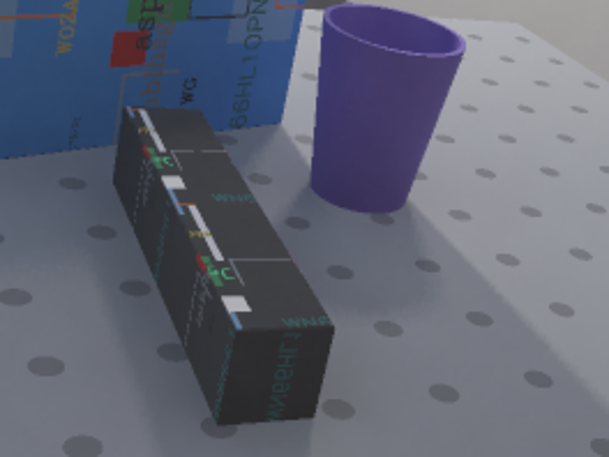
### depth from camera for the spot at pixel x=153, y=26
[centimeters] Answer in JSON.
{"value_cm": 66.3}

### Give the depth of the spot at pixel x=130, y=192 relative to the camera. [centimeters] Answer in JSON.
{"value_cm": 60.9}

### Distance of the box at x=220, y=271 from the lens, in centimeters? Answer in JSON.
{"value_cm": 49.3}

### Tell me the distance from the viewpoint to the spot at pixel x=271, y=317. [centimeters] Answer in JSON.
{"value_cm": 46.8}

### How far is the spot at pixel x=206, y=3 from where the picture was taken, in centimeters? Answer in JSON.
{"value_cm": 67.8}

